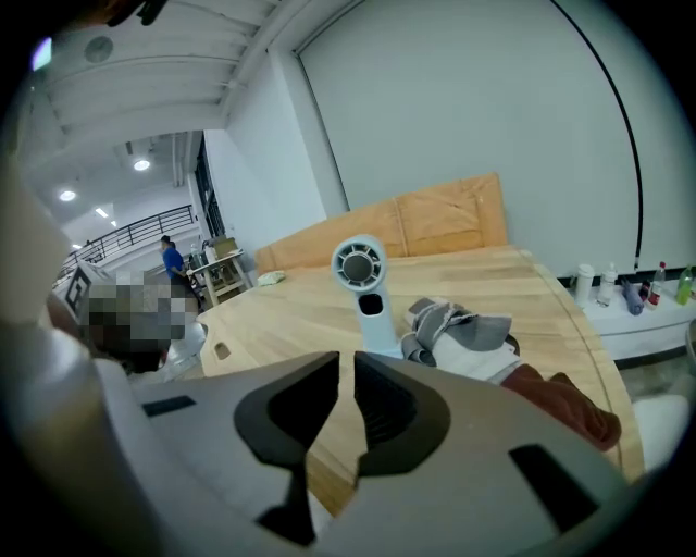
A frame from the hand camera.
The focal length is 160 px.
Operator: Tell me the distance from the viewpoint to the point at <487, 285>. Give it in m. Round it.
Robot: 0.30 m
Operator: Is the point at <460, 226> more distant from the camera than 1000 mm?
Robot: Nope
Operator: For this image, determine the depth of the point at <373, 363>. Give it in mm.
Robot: 89 mm
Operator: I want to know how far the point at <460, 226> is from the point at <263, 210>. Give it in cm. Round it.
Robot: 158 cm
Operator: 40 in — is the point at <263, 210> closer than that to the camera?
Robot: Nope
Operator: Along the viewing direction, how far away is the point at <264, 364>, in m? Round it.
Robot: 0.28 m
